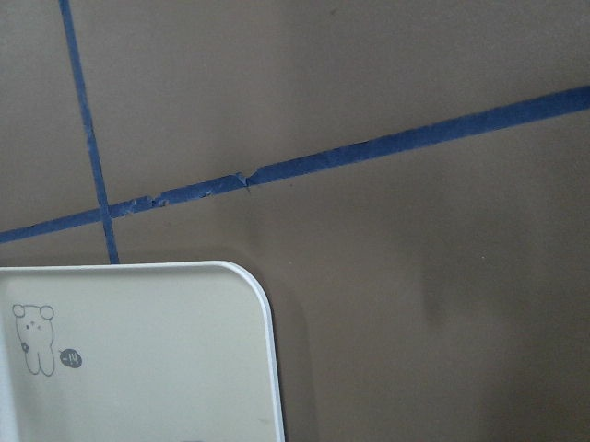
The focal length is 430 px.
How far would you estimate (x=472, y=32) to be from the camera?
0.642 ft

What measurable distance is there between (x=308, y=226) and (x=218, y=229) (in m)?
0.064

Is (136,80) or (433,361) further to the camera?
(136,80)

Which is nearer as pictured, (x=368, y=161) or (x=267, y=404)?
(x=368, y=161)

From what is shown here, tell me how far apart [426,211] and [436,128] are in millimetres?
41

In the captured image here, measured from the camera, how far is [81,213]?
1.085ft

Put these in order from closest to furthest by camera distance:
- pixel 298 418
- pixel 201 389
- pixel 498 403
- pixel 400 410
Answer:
pixel 498 403, pixel 400 410, pixel 298 418, pixel 201 389

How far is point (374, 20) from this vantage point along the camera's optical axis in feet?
0.705

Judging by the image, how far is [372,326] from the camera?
0.759 feet

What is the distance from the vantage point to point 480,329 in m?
0.207

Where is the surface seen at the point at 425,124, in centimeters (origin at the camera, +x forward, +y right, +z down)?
(20.9, 6.3, -4.7)

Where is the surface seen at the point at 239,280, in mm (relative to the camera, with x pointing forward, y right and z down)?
(265, -35, 38)

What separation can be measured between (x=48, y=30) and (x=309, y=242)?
0.268 meters

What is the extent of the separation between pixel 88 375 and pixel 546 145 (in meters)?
0.357

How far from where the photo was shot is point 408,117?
212 millimetres

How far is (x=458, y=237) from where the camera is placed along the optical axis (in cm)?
20.7

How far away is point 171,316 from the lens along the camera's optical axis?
296 millimetres

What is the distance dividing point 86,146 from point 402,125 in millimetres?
237

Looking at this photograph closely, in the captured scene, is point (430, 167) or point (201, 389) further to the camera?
point (201, 389)

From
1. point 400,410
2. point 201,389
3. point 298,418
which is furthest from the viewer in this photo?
point 201,389

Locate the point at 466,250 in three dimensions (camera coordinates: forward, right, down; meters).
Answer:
(0.206, 0.082, 0.015)

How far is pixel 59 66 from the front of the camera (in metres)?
0.326

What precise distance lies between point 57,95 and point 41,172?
6.5 centimetres
